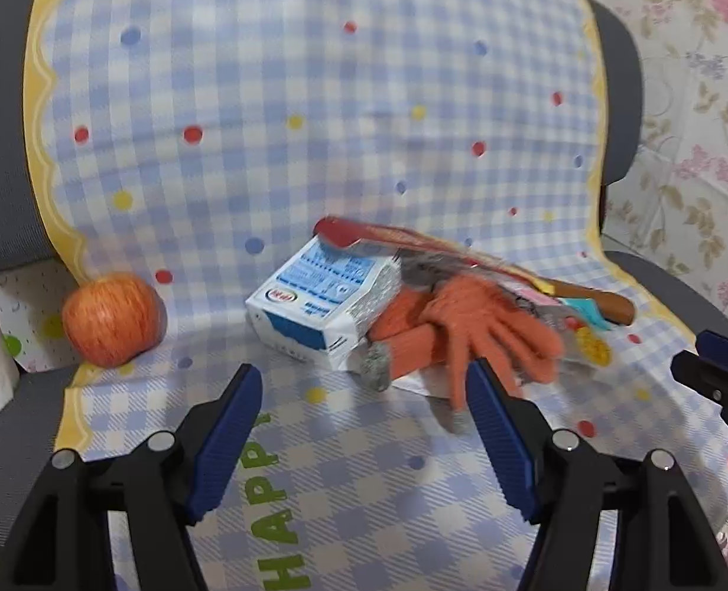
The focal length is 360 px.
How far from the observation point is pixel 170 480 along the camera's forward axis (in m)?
0.065

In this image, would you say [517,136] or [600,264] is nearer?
[517,136]

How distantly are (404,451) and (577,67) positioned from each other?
0.430 meters

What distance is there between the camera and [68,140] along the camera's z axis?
168mm

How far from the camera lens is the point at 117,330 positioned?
211 millimetres

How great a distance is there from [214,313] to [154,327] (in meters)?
0.060

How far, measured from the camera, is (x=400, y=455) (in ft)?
0.604

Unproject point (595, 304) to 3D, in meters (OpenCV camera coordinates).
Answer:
(0.221, 0.011, 0.296)

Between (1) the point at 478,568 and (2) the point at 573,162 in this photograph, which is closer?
(1) the point at 478,568

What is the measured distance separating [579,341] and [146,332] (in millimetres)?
323

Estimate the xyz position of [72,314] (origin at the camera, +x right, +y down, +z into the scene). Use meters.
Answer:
(-0.206, 0.016, 0.197)

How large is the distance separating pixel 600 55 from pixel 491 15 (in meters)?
0.184

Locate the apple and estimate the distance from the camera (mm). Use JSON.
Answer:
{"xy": [112, 317], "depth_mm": 208}

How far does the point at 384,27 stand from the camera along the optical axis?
23.0 cm

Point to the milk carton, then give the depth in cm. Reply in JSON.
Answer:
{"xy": [323, 306], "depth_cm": 22.7}

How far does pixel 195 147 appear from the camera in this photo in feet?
0.690

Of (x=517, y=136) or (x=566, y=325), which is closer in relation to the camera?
(x=566, y=325)

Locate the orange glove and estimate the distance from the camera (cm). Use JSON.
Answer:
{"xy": [470, 336], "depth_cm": 21.0}

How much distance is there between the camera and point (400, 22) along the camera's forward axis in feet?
0.763

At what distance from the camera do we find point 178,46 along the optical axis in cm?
17.3
